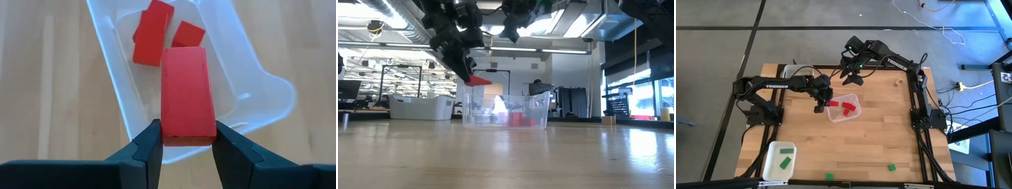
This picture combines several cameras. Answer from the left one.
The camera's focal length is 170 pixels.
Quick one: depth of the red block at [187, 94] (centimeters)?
9.9
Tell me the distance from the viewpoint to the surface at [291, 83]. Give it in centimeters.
23.1
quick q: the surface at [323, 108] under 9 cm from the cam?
no
